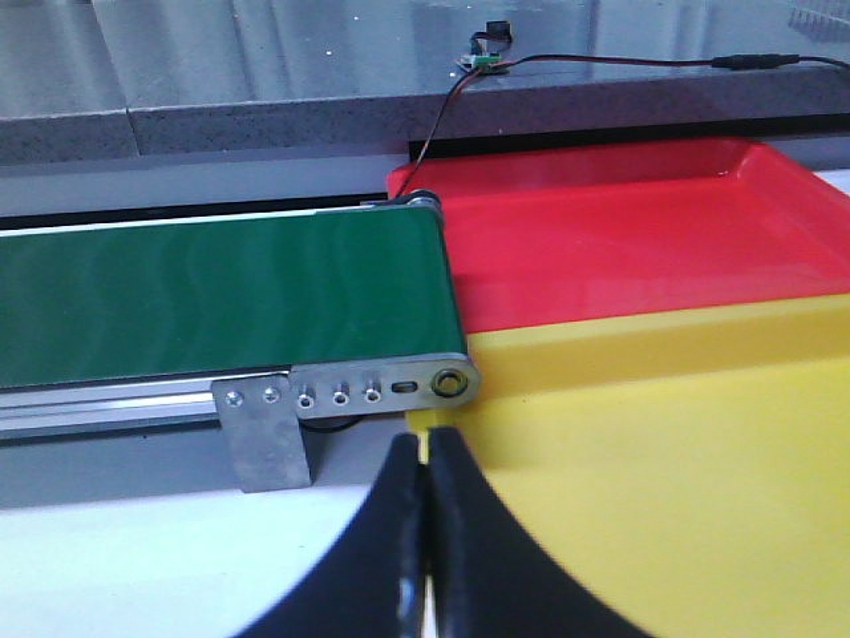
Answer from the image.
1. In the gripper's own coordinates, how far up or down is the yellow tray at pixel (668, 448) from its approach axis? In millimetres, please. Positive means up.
-107
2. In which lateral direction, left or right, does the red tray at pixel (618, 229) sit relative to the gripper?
right
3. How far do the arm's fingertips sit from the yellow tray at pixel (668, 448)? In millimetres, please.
237
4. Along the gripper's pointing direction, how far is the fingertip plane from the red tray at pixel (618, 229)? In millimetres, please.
406
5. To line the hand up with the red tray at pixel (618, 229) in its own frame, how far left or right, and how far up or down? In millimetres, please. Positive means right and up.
[149, -55]
